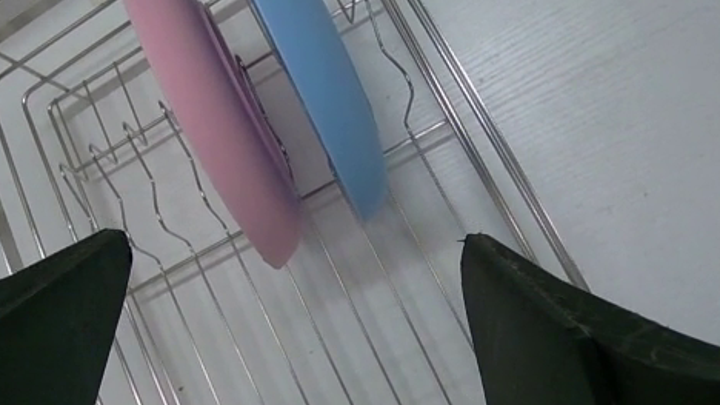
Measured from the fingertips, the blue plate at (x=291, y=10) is 138 millimeters away.
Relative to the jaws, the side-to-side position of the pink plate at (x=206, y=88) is 43 millimeters left.
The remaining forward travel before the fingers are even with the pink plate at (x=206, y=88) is 120 millimeters.
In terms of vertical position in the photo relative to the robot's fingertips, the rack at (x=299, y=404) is further down.
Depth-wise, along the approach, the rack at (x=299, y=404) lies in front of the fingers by 69 millimeters.
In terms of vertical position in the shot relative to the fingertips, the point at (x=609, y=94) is further up.
